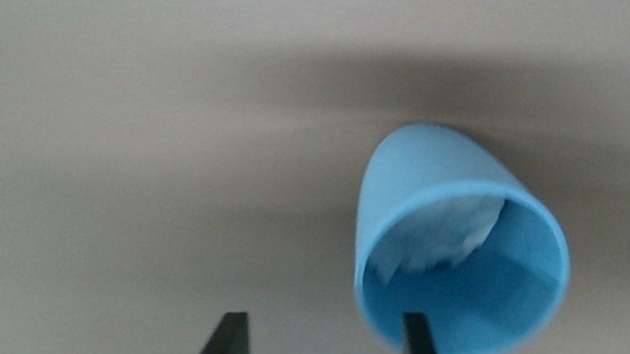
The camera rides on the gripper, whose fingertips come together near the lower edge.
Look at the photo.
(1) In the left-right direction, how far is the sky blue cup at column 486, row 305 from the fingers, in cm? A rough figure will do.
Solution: right by 7 cm
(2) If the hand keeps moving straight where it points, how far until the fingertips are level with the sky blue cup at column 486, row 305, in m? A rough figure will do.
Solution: 0.07 m
